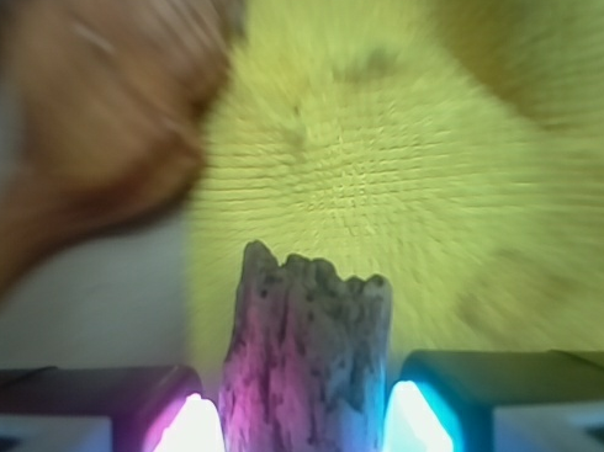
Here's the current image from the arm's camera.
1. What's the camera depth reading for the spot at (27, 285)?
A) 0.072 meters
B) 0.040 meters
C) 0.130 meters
A
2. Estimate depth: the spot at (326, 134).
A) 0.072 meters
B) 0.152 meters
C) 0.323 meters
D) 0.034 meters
A
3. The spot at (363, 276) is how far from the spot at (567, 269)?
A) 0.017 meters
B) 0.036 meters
B
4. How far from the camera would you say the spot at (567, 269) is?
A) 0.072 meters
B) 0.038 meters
A
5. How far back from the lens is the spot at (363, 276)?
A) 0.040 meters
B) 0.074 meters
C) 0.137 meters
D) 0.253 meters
B
